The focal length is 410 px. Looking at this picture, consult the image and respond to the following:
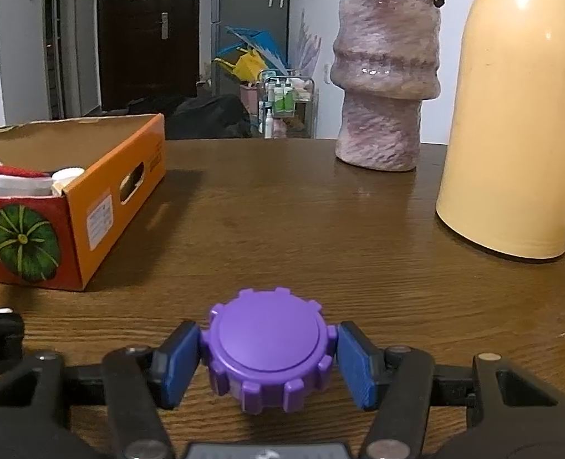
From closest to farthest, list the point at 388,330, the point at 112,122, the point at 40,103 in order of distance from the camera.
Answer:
the point at 388,330
the point at 112,122
the point at 40,103

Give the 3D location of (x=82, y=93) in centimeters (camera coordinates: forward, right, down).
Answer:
(383.6, -209.7, -144.6)

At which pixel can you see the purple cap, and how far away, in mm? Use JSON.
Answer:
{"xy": [268, 345], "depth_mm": 132}

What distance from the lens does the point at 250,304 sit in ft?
0.48

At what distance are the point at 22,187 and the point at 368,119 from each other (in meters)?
0.38

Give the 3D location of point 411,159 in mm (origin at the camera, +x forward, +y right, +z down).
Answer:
(491, 160, -86)

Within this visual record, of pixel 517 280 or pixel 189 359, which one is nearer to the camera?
pixel 189 359

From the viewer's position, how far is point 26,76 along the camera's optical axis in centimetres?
255.0

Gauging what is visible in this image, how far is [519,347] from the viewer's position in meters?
0.22

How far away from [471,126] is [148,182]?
0.30 m

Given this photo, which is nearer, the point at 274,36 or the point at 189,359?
the point at 189,359

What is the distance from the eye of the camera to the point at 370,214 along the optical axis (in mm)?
378

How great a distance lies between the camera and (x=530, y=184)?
0.939 ft

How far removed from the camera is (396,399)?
75mm

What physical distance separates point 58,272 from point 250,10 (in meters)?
2.89

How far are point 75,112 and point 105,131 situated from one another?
384.3 centimetres

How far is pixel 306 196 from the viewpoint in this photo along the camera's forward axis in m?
0.41

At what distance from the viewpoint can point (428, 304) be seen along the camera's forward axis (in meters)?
0.26
